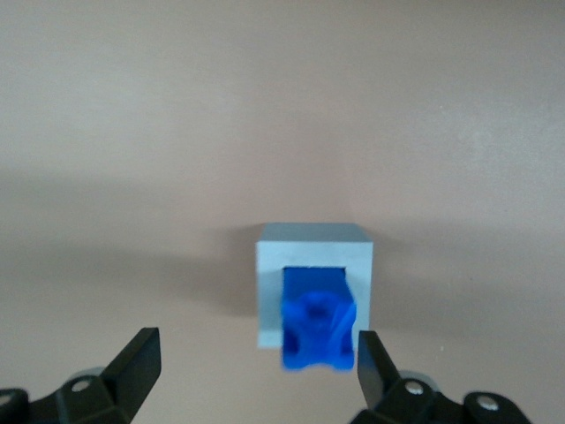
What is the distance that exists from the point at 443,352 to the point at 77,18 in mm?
497

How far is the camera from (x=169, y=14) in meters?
0.315

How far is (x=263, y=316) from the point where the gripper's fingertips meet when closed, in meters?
0.125

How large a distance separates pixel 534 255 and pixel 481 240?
0.058 meters

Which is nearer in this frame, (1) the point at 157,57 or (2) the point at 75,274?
(1) the point at 157,57

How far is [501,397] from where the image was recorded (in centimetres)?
9.3

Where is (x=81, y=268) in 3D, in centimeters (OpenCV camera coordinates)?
(-21.4, 5.9, 35.3)

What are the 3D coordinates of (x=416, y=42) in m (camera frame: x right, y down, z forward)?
(0.122, -0.159, 0.316)

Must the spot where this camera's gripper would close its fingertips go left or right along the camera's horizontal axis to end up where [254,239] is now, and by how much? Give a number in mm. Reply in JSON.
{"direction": "left", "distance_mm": 23}

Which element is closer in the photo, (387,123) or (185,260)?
(387,123)

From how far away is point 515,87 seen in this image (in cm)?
32.1

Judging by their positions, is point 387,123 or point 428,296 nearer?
point 387,123

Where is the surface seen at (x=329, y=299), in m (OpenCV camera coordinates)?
(0.028, 0.055, 0.217)

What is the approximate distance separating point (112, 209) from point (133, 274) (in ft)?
0.230

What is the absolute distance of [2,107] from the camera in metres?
0.329

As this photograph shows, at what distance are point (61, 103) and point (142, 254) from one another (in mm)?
167

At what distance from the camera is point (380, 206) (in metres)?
0.340

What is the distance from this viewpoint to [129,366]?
110mm

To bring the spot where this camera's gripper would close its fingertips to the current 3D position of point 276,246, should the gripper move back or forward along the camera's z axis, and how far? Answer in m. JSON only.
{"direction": "forward", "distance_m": 0.109}

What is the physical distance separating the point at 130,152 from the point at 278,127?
148 millimetres

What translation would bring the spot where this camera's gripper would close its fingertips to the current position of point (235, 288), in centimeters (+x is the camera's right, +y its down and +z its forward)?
(-4.4, 2.6, 20.0)

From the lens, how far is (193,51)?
0.320 m

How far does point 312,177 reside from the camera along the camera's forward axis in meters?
0.336

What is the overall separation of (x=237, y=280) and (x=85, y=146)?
0.203 meters

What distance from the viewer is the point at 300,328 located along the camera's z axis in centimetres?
20.8
